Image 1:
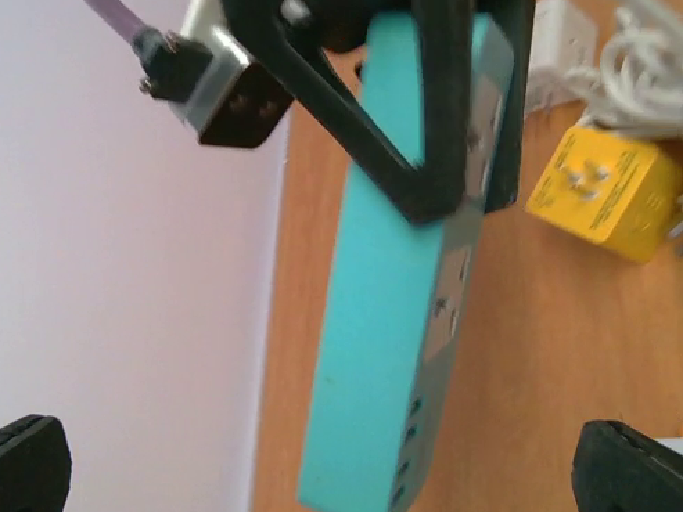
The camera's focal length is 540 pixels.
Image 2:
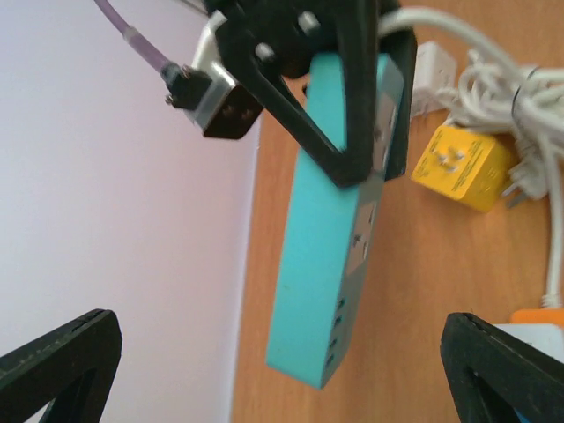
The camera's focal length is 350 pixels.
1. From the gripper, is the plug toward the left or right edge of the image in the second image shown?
Right
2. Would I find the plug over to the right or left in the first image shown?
Right
